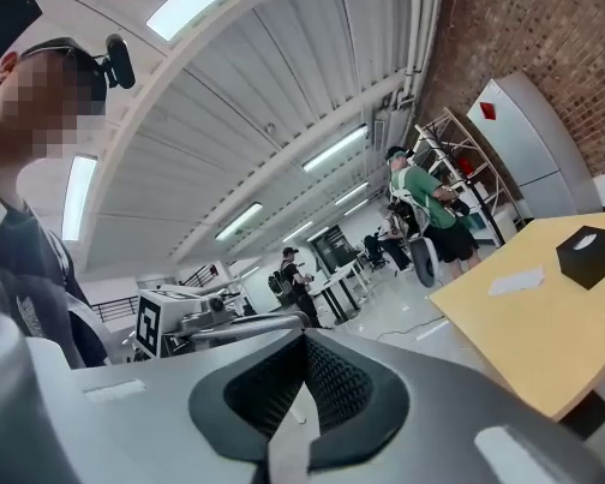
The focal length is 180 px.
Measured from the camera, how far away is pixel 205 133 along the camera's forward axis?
173.8cm

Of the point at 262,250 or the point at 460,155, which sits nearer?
the point at 460,155

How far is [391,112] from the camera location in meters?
2.54

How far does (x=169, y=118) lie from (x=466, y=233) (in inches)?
113.79

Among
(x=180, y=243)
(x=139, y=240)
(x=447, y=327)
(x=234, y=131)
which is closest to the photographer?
(x=447, y=327)

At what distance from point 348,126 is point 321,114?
75.0cm

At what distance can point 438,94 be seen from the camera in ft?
5.98

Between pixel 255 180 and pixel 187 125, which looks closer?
pixel 187 125

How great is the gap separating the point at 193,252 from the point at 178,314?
4309 mm

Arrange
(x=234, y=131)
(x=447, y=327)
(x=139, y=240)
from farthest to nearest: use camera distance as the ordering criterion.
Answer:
(x=139, y=240) → (x=234, y=131) → (x=447, y=327)

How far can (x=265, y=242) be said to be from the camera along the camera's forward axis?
4.83m

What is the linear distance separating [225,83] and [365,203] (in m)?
4.46

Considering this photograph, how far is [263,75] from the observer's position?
142.3 centimetres

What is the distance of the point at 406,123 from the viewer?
2.94m

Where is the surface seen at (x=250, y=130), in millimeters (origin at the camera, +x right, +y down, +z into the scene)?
(-664, -1406, 2031)

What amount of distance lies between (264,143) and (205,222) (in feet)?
6.09

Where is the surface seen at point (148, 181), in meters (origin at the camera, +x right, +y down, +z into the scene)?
(-1.911, -0.732, 1.798)

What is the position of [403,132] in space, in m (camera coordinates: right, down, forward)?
(2.210, -2.382, 3.286)

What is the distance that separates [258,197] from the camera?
11.624ft

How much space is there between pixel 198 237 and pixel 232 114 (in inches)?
95.31

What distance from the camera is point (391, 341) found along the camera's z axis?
1697 mm

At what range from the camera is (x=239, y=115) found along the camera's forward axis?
5.773 ft

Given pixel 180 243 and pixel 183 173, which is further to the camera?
pixel 180 243
